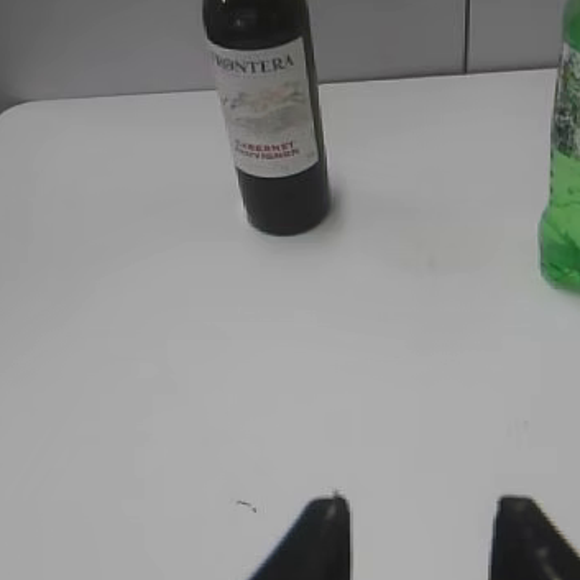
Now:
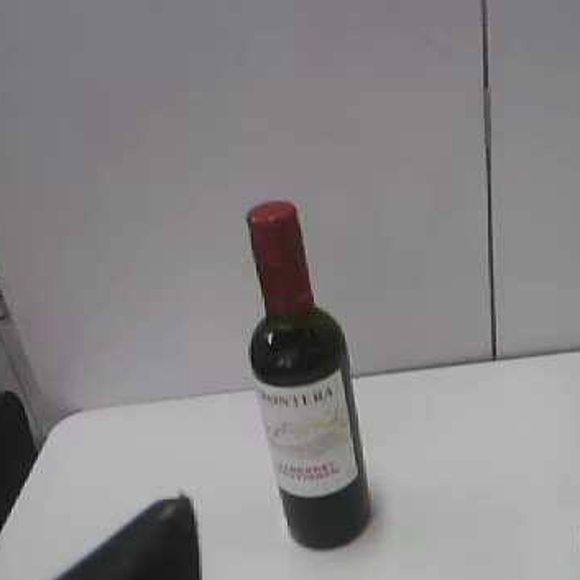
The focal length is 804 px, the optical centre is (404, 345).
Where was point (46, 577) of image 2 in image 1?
[2, 250]
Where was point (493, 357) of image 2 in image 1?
[464, 70]
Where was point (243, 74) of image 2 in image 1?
out of view
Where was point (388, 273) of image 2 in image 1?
out of view
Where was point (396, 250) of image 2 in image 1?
out of view
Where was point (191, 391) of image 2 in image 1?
[143, 86]
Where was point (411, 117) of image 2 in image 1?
out of view
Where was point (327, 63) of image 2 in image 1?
out of view
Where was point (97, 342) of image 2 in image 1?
[37, 20]
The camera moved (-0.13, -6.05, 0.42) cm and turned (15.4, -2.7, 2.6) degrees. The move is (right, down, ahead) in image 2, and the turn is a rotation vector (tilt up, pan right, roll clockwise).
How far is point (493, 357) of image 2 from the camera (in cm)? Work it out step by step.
In image 1: (464, 70)
Lens distortion: small
With the camera's turn undone = (464, 70) rotated by (-15.4, 2.7, -2.6) degrees = (491, 292)
Disparity in y = 292 - 357 = -65 px
Pixels from centre = 292 - 345 = -53 px
Depth = (focal length * move down - pixels from centre * move ahead) / disparity = (804 * (-6.05) - (-53) * 0.42) / (-65) = (-4864.2 - (-22.26)) / (-65) = -4841.94 / (-65) = 74.5 cm
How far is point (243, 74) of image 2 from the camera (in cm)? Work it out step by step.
In image 1: out of view, so can't triangulate
Estimated depth: about 59.2 cm
